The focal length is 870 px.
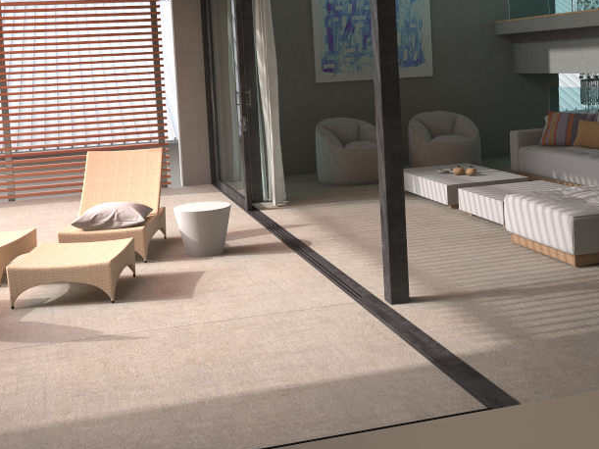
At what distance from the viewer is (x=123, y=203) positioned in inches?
288

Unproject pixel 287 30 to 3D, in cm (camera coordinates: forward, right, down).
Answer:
(1144, -16, -259)

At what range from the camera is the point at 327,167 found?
1058 cm

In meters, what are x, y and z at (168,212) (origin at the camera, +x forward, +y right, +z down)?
(9.50, -1.42, -0.14)

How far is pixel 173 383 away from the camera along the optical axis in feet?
14.5

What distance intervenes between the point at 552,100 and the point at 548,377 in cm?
903

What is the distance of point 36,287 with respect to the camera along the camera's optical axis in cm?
653

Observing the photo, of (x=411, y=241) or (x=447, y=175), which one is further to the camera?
(x=447, y=175)

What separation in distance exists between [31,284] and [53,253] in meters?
0.46

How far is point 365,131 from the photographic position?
1097 cm

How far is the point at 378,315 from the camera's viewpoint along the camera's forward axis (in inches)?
207

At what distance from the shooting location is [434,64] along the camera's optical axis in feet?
39.5

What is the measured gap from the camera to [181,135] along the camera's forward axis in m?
11.3

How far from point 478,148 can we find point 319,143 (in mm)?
2034

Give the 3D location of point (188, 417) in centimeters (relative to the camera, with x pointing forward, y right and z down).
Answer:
(402, -49, 85)

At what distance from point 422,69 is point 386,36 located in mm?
6991

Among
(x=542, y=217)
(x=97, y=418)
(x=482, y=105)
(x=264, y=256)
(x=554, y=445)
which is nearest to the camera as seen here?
(x=554, y=445)

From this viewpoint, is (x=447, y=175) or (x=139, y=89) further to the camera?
(x=139, y=89)

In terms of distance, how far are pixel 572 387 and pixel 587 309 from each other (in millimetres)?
1232

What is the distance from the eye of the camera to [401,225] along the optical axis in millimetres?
5389

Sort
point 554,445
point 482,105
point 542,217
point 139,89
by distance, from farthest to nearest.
point 139,89, point 482,105, point 542,217, point 554,445

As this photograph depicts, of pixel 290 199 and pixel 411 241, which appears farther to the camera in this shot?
pixel 290 199

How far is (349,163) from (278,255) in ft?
11.7
